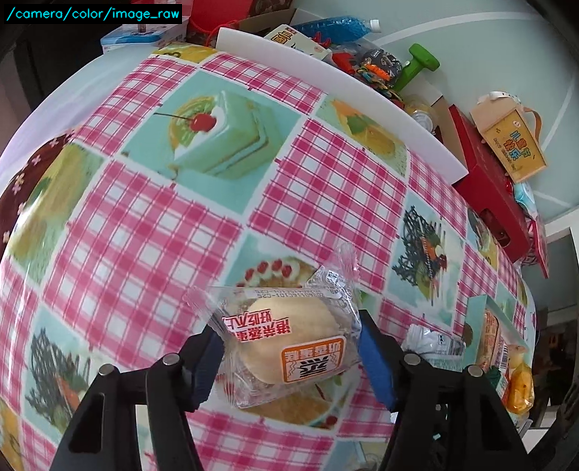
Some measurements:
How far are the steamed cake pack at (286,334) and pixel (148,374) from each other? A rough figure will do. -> 6 centimetres
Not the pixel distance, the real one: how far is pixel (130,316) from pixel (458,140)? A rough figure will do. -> 52 centimetres
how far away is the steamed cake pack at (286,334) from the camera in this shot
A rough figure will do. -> 9 centimetres
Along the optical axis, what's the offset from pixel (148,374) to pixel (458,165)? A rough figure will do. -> 22 centimetres
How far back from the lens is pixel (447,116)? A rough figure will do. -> 38 centimetres
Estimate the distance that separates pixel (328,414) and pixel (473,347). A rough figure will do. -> 19 centimetres
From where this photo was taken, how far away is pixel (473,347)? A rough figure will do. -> 18 centimetres
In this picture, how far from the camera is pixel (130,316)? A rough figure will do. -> 12 centimetres
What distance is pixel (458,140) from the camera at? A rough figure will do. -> 32 centimetres
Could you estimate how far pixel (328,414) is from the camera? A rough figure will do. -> 14 centimetres
